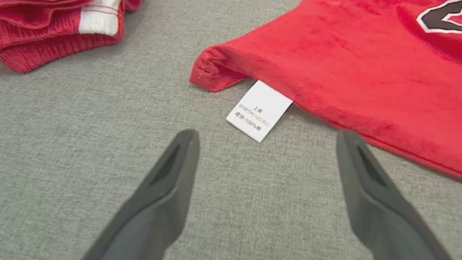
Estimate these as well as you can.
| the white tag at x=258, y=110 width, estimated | 3 cm |
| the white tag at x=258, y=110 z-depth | 20 cm |
